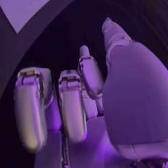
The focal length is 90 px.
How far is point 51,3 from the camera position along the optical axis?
0.763 ft

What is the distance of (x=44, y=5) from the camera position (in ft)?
0.717

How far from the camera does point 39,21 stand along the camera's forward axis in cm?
24.4

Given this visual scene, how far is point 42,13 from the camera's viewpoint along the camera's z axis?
233 millimetres

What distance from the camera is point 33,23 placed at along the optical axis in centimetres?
23.2

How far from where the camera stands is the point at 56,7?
0.875 ft

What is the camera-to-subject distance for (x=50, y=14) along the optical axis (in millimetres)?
268

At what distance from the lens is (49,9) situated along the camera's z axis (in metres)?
0.248

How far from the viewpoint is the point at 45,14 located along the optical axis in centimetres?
24.8
